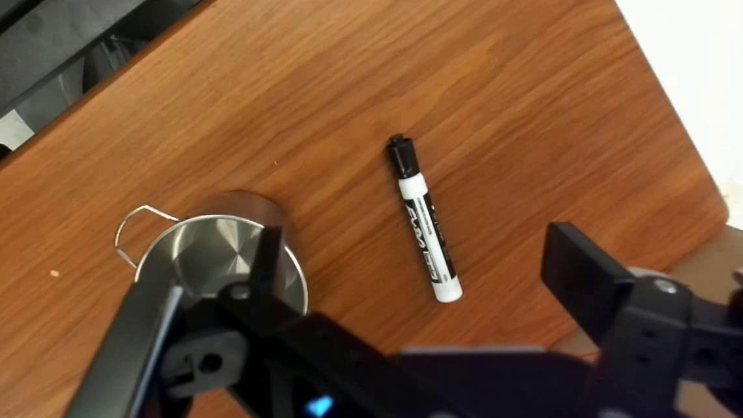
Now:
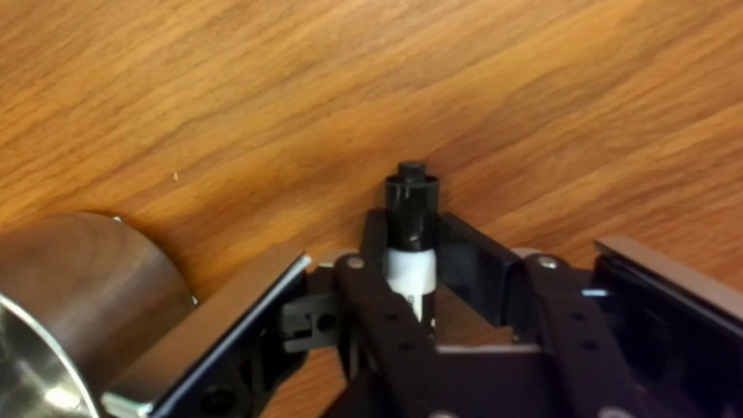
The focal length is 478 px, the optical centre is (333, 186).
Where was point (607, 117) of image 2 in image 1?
[489, 97]
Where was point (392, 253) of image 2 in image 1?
[400, 181]
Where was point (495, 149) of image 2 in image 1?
[440, 120]
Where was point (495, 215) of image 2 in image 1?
[445, 154]
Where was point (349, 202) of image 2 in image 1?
[372, 160]
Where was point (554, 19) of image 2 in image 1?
[458, 54]
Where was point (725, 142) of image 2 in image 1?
[542, 100]
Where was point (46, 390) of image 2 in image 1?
hidden
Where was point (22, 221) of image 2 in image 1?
[185, 205]
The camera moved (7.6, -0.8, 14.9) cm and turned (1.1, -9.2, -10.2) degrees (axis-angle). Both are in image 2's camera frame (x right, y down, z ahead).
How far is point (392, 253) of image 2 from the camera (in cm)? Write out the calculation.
In image 1: (400, 181)
Lens distortion: small
With the camera's turn undone = (400, 181) rotated by (-1.1, 9.2, 10.2) degrees = (479, 210)
Disparity in x = 479 - 392 = 87 px
Pixels from centre = 479 - 333 = 146 px
Depth = (focal length · move right - pixels from centre · move ahead) / disparity = (478 · 7.6 - 146 · 14.9) / 87 = (3632.8 - 2175.4) / 87 = 1457.4 / 87 = 16.8 cm
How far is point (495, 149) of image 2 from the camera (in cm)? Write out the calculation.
In image 1: (440, 120)
Lens distortion: small
With the camera's turn undone = (440, 120) rotated by (-1.1, 9.2, 10.2) degrees = (534, 154)
Disparity in x = 534 - 495 = 39 px
Pixels from centre = 534 - 333 = 201 px
Depth = (focal length · move right - pixels from centre · move ahead) / disparity = (478 · 7.6 - 201 · 14.9) / 39 = (3632.8 - 2994.9) / 39 = 637.9 / 39 = 16.4 cm
